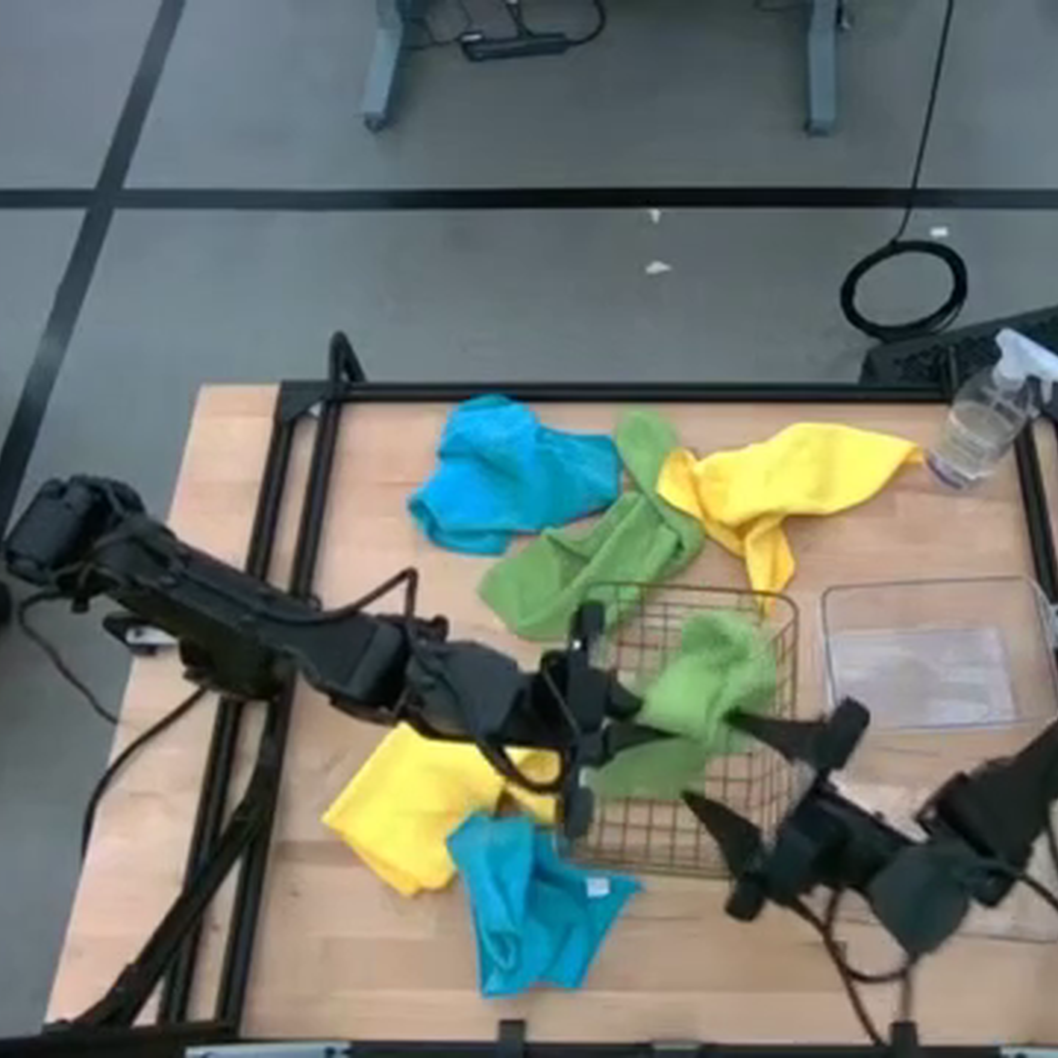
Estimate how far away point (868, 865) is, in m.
0.674
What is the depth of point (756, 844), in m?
0.742
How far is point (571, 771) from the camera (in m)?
0.719
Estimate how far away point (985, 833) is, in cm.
66.9
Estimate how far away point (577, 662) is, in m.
0.674
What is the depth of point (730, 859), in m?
0.718
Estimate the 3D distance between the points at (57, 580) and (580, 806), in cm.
40.3
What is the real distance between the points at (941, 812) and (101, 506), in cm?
66.0
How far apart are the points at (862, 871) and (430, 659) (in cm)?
34.3
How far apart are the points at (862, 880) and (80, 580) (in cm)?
59.7
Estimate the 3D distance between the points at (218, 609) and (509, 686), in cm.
21.3
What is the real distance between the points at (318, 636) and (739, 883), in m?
0.364
